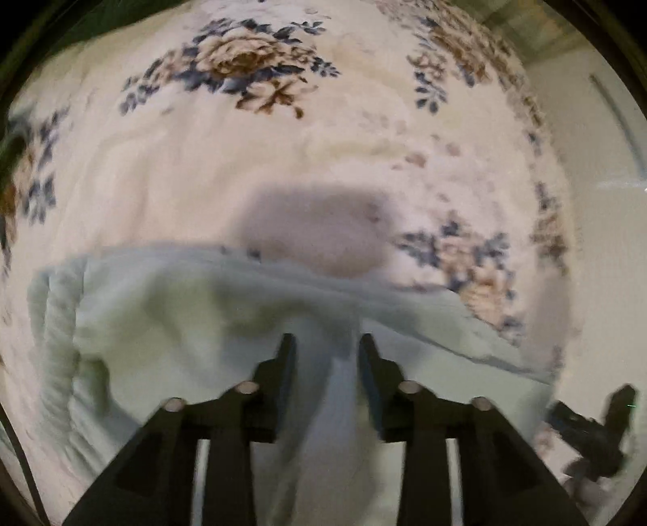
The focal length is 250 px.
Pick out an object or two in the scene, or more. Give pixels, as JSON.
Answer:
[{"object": "pale wall", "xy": [598, 161]}]

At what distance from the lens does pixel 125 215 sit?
0.477 ft

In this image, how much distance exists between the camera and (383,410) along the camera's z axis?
67mm

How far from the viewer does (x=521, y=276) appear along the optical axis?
10.49 inches

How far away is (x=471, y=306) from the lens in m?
0.227

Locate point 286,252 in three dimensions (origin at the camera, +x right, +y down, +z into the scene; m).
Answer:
(-0.028, -0.016, 0.182)

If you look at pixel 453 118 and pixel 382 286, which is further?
pixel 453 118

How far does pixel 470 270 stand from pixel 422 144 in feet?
0.483

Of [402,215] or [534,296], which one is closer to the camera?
[402,215]

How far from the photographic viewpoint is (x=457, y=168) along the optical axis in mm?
244

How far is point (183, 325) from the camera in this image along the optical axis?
12.5cm

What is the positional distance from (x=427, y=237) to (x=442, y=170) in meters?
0.089

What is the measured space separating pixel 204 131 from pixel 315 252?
146 mm

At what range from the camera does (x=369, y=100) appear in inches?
8.65

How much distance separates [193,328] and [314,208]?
0.125m

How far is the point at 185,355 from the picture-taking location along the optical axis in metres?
0.121

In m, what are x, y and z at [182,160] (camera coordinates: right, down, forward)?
(-0.116, -0.093, 0.164)

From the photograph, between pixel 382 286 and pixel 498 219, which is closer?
pixel 382 286
